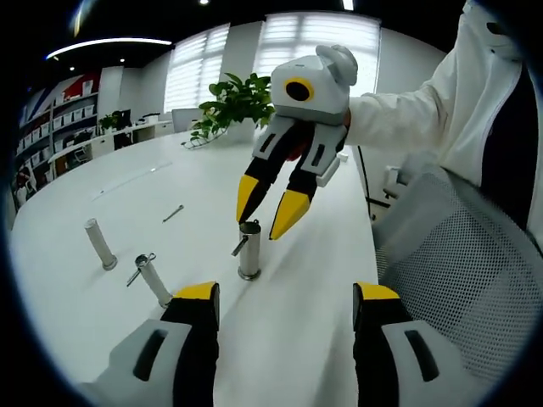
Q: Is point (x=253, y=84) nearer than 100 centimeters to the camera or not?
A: yes
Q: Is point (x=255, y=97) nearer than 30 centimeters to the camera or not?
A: no
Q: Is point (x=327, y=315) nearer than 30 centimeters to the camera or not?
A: yes
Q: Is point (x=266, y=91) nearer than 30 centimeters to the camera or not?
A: no
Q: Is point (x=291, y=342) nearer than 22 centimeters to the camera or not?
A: yes
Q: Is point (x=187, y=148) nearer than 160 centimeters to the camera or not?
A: yes
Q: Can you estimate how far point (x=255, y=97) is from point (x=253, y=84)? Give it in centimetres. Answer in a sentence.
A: The estimated distance from point (x=255, y=97) to point (x=253, y=84) is 10.3 centimeters.
